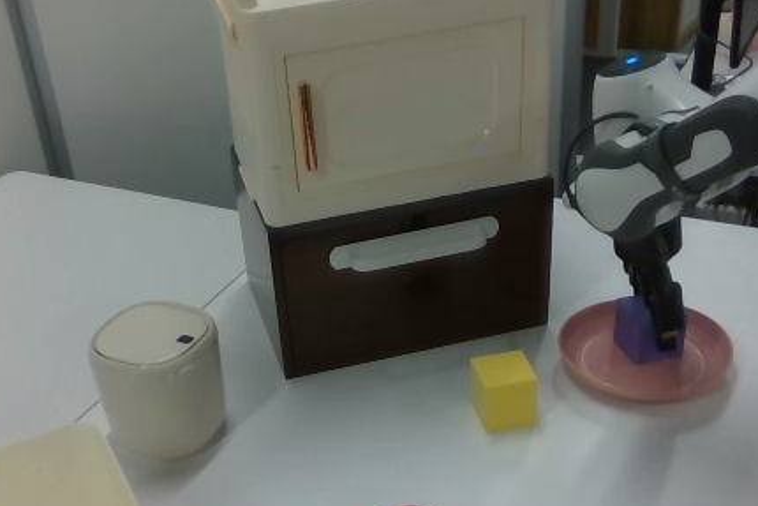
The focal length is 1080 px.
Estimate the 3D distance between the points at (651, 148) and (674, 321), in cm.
32.0
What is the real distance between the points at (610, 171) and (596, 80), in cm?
14.7
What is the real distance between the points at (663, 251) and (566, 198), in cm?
12.2
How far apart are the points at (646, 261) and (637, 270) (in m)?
0.062
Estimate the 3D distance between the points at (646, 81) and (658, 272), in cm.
23.5
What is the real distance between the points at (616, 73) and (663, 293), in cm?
25.5
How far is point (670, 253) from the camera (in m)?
1.198
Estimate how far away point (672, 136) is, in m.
0.931
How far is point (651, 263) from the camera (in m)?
1.201
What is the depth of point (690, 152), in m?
0.918
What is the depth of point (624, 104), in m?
1.092
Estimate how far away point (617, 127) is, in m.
1.109
